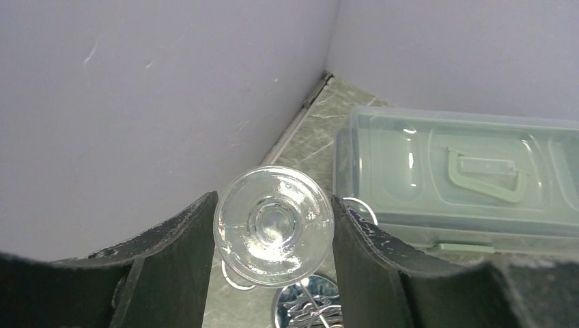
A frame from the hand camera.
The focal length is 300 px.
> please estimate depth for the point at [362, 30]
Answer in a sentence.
The distance from the camera to the point at [362, 30] is 62.2 centimeters.
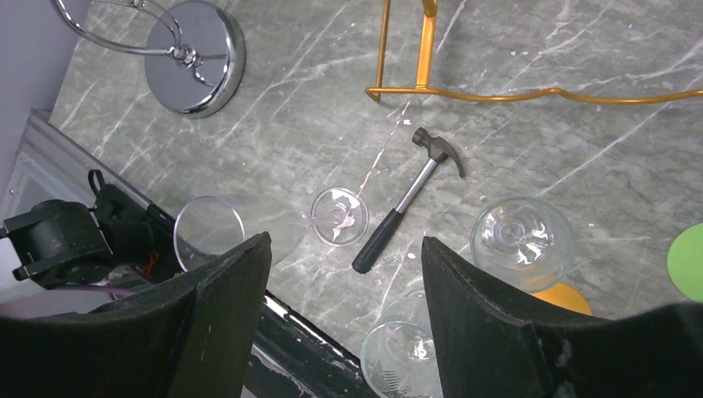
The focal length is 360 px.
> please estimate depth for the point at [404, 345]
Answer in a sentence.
The distance from the camera to the point at [404, 345] is 37.7 centimeters.
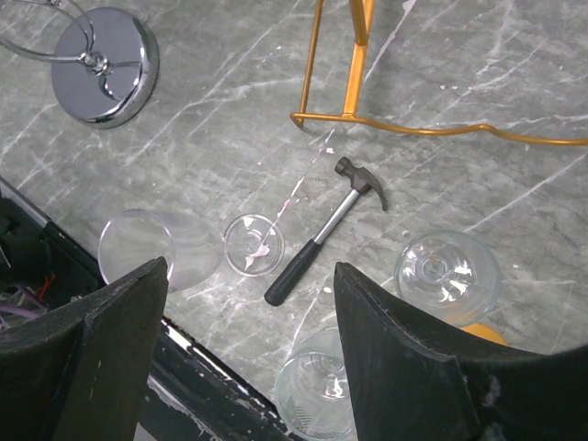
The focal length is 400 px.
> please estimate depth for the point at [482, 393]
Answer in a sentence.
The distance from the camera to the point at [482, 393] is 5.1 centimeters.
